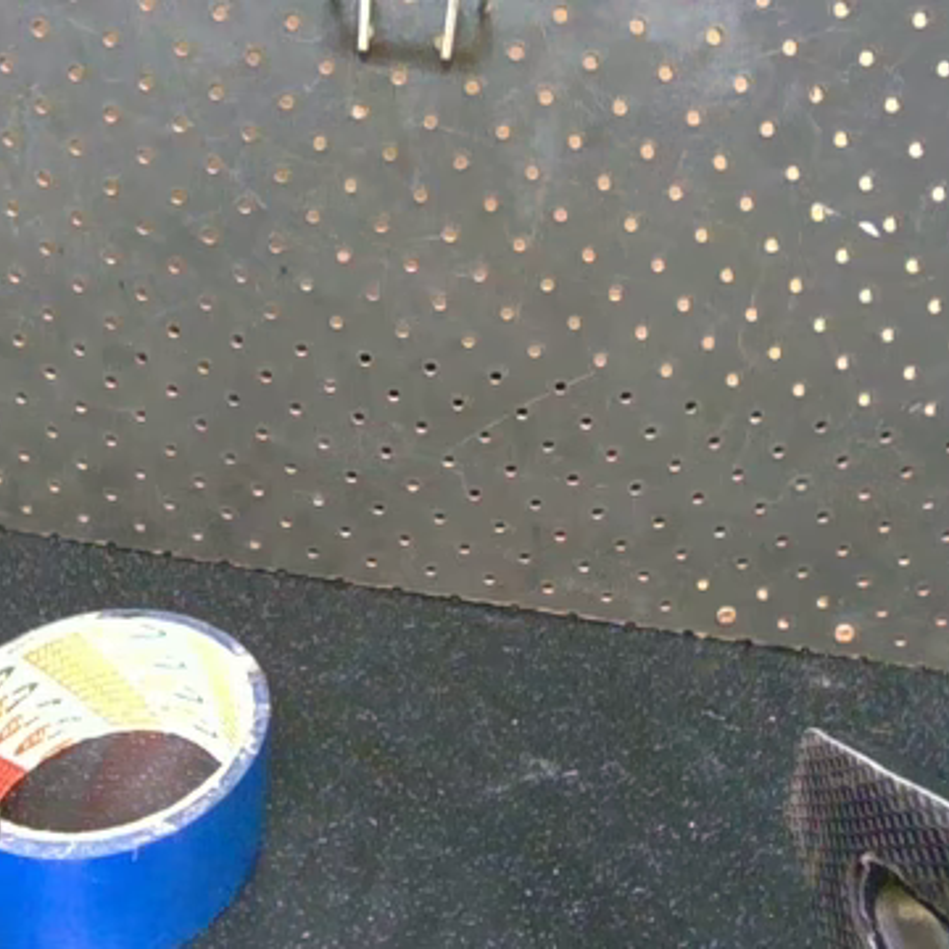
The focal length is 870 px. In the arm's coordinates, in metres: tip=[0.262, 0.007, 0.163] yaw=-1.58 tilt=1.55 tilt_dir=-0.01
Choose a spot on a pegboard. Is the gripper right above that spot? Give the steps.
Pegboard: at (610, 346)
Where the gripper would land: below the picture
Gap right in the picture ≈ 0.083 m
Gap up in the picture ≈ 0.241 m
Picture right, in the arm's axes = (cos(yaw), sin(yaw)) = (cos(-1.58), sin(-1.58)) = (-0.009, -1.000)
Picture up, in the arm's axes = (-sin(yaw), cos(yaw)) = (1.000, -0.009)
Move = gap right · picture right + gap up · picture up = 0.083 · (-0.009, -1.000) + 0.241 · (1.000, -0.009) = (0.240, -0.085) m
Target = tip + move = (0.262, 0.007) + (0.240, -0.085) = (0.502, -0.078) m
Distance to move = √(0.240² + (-0.085)²) = 0.255 m
Lined up (within 0.02 m)? 0.255 ≥ 0.02, so no
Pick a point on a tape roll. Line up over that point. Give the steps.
Tape roll: at (114, 776)
Where the gripper would land: below the picture
Gap right in the picture ≈ -0.075 m
Gap up in the picture ≈ 0.124 m
Picture right, in the arm's axes = (cos(yaw), sin(yaw)) = (cos(-1.58), sin(-1.58)) = (-0.009, -1.000)
Picture up, in the arm's axes = (-sin(yaw), cos(yaw)) = (1.000, -0.009)
Move = gap right · picture right + gap up · picture up = -0.075 · (-0.009, -1.000) + 0.124 · (1.000, -0.009) = (0.125, 0.074) m
Target = tip + move = (0.262, 0.007) + (0.125, 0.074) = (0.387, 0.081) m
Distance to move = √(0.125² + 0.074²) = 0.145 m
Lined up before moving (within 0.02 m)? 0.145 ≥ 0.02, so no
